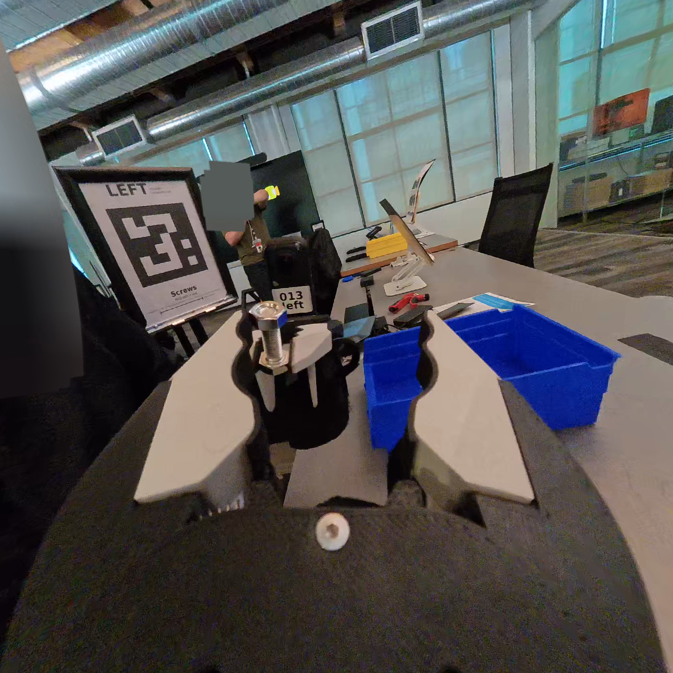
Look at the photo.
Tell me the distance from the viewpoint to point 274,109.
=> Maybe 161.9 inches.
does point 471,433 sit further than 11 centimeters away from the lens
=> no
